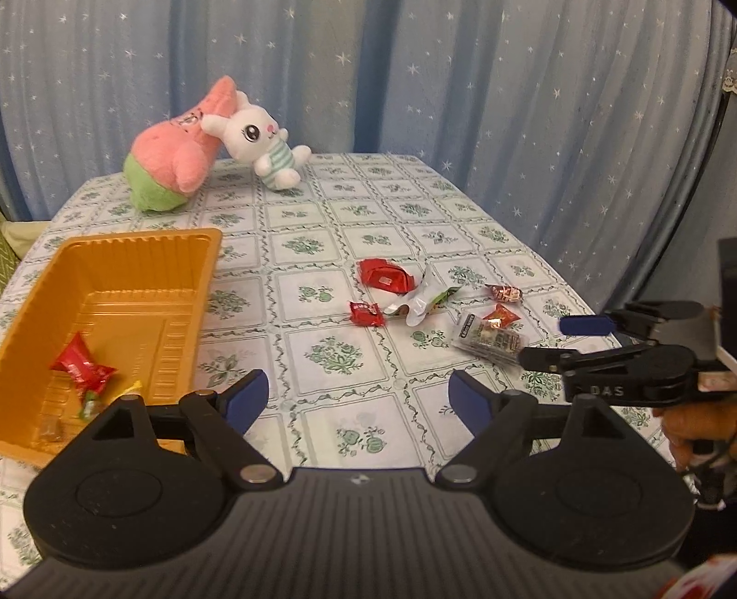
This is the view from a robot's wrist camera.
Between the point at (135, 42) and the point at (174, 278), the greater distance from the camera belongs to the point at (135, 42).
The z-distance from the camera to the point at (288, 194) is 55.0cm.
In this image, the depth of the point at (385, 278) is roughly 39.1cm.
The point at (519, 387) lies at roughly 30.5cm from the camera.
